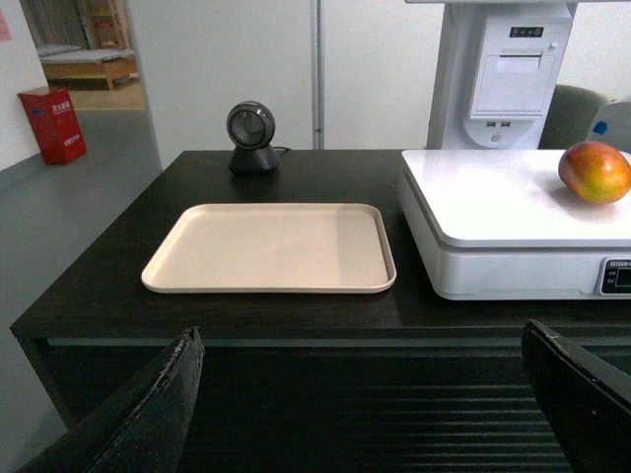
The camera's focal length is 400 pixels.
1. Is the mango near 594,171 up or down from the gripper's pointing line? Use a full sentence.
In the gripper's frame, pointing straight at the mango near 594,171 requires the gripper to move down.
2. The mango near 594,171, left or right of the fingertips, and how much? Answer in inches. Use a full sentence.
The side-to-side move that centers the gripper on the mango near 594,171 is 11.0 in to the right.
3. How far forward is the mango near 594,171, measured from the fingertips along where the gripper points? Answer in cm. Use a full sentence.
Only counting the approach direction, the mango near 594,171 is forward of the fingertip plane by 32.6 cm.
